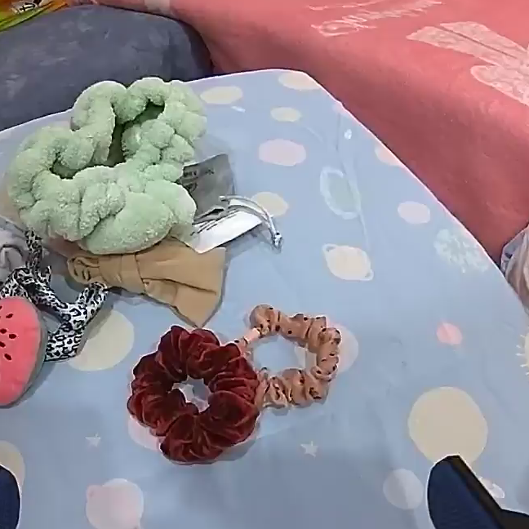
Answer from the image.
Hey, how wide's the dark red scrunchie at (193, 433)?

7.0 cm

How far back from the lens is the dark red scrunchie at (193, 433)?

27.3 cm

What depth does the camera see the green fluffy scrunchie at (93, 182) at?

30.4 cm

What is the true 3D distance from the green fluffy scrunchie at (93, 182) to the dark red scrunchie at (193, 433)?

16.6 cm

